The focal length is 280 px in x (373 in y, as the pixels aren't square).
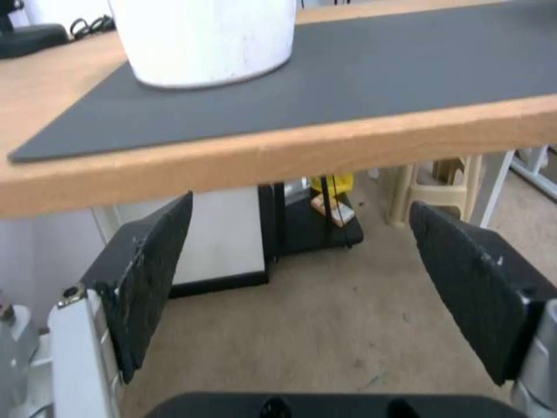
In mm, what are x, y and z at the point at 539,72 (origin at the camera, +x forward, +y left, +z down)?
(243, -226, -90)

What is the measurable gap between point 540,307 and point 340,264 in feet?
3.853

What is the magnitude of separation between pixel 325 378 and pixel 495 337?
2.931 ft

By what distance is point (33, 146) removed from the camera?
0.719 feet

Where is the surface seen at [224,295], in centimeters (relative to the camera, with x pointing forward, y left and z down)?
(114.6, 21.7, 25.7)

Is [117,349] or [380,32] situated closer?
[117,349]

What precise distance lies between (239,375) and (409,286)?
2.274 ft

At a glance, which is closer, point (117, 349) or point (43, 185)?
point (117, 349)

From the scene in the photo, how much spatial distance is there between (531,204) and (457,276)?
1.814m

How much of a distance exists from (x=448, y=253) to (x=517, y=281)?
23 mm

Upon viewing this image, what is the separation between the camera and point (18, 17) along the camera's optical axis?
2.293ft

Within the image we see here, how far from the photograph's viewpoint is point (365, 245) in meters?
1.291

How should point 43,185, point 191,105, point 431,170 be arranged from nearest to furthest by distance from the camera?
point 43,185 → point 191,105 → point 431,170

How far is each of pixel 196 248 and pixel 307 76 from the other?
885 millimetres

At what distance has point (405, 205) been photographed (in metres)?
1.344

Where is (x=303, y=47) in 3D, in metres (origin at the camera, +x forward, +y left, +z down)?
(0.383, -0.035, -0.166)

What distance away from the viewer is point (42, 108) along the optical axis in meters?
0.295

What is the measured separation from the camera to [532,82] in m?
0.229

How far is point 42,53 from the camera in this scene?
55.0cm

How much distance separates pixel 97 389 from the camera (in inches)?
2.36

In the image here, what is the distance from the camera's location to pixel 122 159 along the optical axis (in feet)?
0.662

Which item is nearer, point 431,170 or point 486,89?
point 486,89

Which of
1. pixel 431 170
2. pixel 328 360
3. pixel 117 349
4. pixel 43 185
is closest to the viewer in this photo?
pixel 117 349
